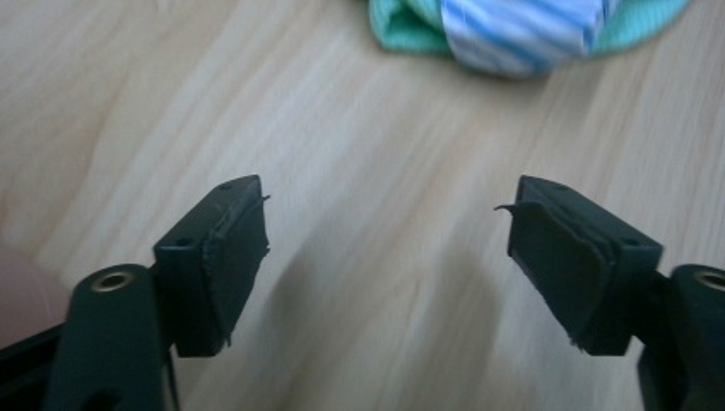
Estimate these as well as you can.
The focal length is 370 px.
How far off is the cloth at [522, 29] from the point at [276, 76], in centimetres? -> 9.1 cm.
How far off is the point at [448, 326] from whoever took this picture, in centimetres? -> 10.8 cm.
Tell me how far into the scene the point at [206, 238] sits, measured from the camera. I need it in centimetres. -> 6.8 cm.
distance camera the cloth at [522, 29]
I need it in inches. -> 4.9 in.
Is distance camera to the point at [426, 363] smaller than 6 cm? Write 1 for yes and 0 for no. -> 0
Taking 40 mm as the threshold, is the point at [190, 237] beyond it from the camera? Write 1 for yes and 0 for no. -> 1
